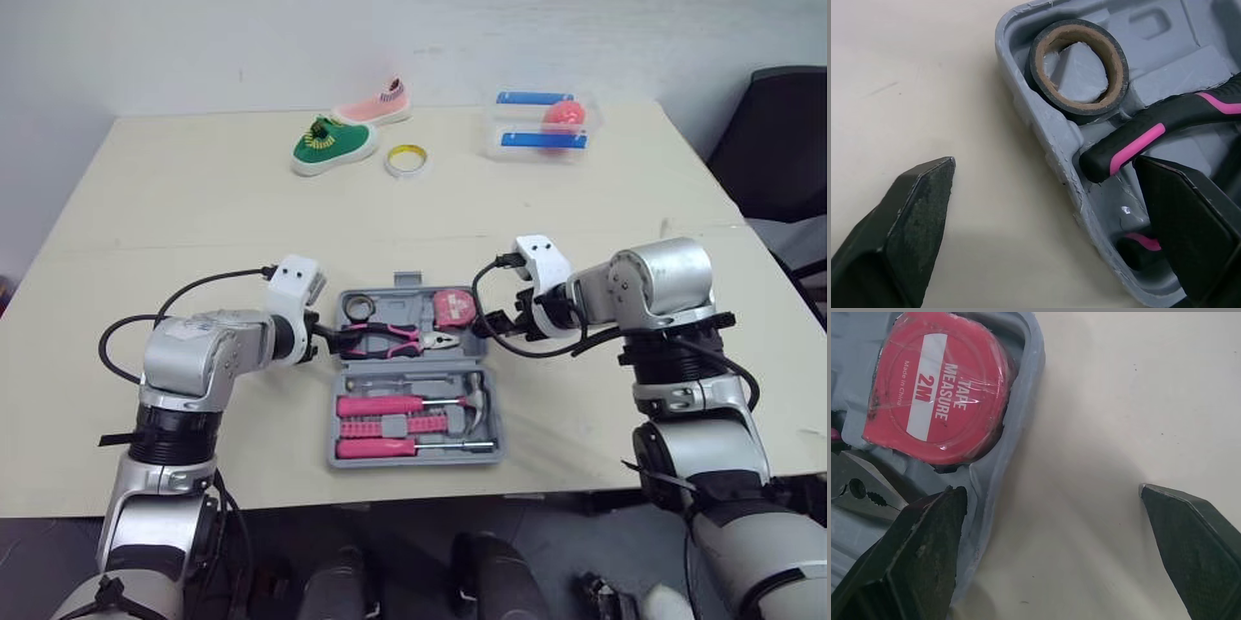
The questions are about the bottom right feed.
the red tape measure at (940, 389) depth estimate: 9 centimetres
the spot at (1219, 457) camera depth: 9 centimetres
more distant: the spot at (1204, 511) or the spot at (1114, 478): The spot at (1114, 478)
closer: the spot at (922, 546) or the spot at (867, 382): The spot at (922, 546)
